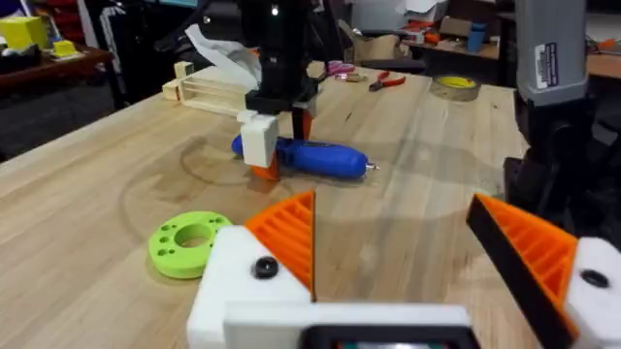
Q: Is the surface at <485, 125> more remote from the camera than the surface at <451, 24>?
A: No.
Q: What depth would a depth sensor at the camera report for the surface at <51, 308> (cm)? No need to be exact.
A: 32
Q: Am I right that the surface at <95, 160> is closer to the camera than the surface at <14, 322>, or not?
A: No.
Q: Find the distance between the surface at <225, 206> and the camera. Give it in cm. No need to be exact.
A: 45
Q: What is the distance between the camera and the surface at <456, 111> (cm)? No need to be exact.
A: 73
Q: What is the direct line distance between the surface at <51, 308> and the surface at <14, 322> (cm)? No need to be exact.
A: 3
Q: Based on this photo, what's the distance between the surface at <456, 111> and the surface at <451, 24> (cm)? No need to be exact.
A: 177
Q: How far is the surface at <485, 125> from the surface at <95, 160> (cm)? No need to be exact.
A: 68
